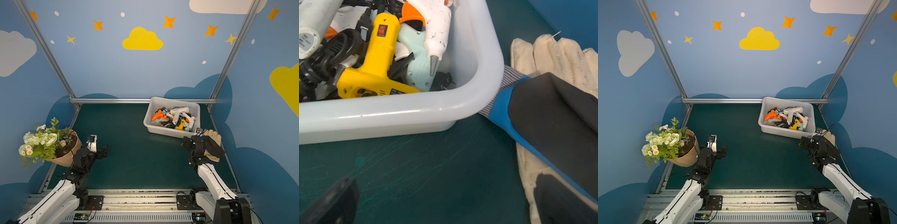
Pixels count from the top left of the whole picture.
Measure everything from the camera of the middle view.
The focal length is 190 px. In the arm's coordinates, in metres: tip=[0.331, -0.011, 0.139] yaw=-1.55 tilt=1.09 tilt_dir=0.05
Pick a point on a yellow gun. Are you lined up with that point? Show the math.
Yellow gun: pixel (377, 60)
Going straight down, the gripper lands at: (454, 214)
Error right in the picture ≈ -0.085 m
Error up in the picture ≈ 0.138 m
Picture right, in the arm's axes = (cos(yaw), sin(yaw)) = (cos(-1.55), sin(-1.55)) = (0.021, -1.000)
Picture up, in the arm's axes = (-sin(yaw), cos(yaw)) = (1.000, 0.021)
Move = error right × picture right + error up × picture up = -0.085 × (0.021, -1.000) + 0.138 × (1.000, 0.021) = (0.136, 0.088) m
Goal = tip + move = (0.331, -0.011) + (0.136, 0.088) = (0.467, 0.077) m
Length of the move = √(0.136² + 0.088²) = 0.162 m
Lined up (within 0.02 m)? 0.162 ≥ 0.02, so no
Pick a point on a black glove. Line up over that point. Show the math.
Black glove: pixel (582, 133)
Going straight down, the gripper lands at: (454, 214)
Error right in the picture ≈ 0.140 m
Error up in the picture ≈ 0.068 m
Picture right, in the arm's axes = (cos(yaw), sin(yaw)) = (cos(-1.55), sin(-1.55)) = (0.021, -1.000)
Picture up, in the arm's axes = (-sin(yaw), cos(yaw)) = (1.000, 0.021)
Move = error right × picture right + error up × picture up = 0.140 × (0.021, -1.000) + 0.068 × (1.000, 0.021) = (0.071, -0.139) m
Goal = tip + move = (0.331, -0.011) + (0.071, -0.139) = (0.402, -0.150) m
Length of the move = √(0.071² + (-0.139)²) = 0.156 m
Lined up to begin with (within 0.02 m)? 0.156 ≥ 0.02, so no
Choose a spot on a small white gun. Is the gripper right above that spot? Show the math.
Small white gun: pixel (434, 16)
Going straight down, the gripper lands at: (454, 214)
Error right in the picture ≈ -0.019 m
Error up in the picture ≈ 0.198 m
Picture right, in the arm's axes = (cos(yaw), sin(yaw)) = (cos(-1.55), sin(-1.55)) = (0.021, -1.000)
Picture up, in the arm's axes = (-sin(yaw), cos(yaw)) = (1.000, 0.021)
Move = error right × picture right + error up × picture up = -0.019 × (0.021, -1.000) + 0.198 × (1.000, 0.021) = (0.198, 0.023) m
Goal = tip + move = (0.331, -0.011) + (0.198, 0.023) = (0.529, 0.012) m
Length of the move = √(0.198² + 0.023²) = 0.199 m
Lined up (within 0.02 m)? 0.199 ≥ 0.02, so no
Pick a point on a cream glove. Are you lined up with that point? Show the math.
Cream glove: pixel (561, 60)
Going straight down, the gripper lands at: (454, 214)
Error right in the picture ≈ 0.164 m
Error up in the picture ≈ 0.180 m
Picture right, in the arm's axes = (cos(yaw), sin(yaw)) = (cos(-1.55), sin(-1.55)) = (0.021, -1.000)
Picture up, in the arm's axes = (-sin(yaw), cos(yaw)) = (1.000, 0.021)
Move = error right × picture right + error up × picture up = 0.164 × (0.021, -1.000) + 0.180 × (1.000, 0.021) = (0.183, -0.160) m
Goal = tip + move = (0.331, -0.011) + (0.183, -0.160) = (0.514, -0.171) m
Length of the move = √(0.183² + (-0.160)²) = 0.243 m
Lined up (within 0.02 m)? 0.243 ≥ 0.02, so no
